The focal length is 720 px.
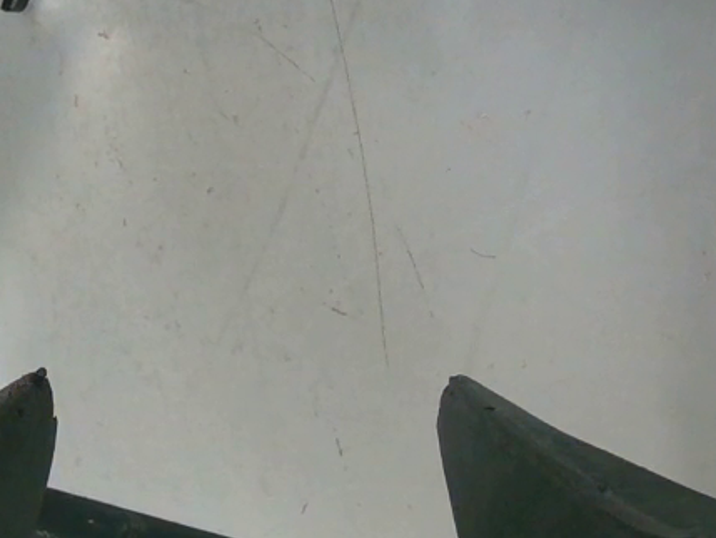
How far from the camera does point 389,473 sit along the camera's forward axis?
28.1 centimetres

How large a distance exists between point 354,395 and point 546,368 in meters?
0.08

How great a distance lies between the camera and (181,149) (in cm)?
30.4

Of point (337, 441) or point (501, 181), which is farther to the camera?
point (337, 441)

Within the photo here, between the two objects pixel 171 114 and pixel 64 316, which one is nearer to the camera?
pixel 171 114

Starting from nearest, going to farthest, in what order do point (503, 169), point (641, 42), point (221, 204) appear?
point (641, 42) < point (503, 169) < point (221, 204)

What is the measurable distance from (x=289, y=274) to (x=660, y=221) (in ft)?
0.44

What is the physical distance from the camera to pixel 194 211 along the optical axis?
0.31 metres

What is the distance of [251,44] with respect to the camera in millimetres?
272

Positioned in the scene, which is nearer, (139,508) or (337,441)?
(337,441)

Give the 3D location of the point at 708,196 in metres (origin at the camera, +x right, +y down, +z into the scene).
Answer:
(0.091, -0.019, 0.205)

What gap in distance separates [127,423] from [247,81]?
196 mm

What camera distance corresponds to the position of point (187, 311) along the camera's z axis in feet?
1.06

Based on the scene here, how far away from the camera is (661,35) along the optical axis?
0.665ft

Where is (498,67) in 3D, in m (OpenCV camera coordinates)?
(0.041, -0.060, 0.227)

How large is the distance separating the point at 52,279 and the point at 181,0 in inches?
6.82

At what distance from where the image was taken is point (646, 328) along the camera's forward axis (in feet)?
0.72

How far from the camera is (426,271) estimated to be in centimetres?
25.4

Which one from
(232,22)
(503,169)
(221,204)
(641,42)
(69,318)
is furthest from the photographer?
(69,318)

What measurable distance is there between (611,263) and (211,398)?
0.19 metres

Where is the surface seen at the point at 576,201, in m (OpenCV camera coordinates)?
(0.063, -0.019, 0.223)

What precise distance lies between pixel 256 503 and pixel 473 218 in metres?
0.17

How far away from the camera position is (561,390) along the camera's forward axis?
0.24 metres
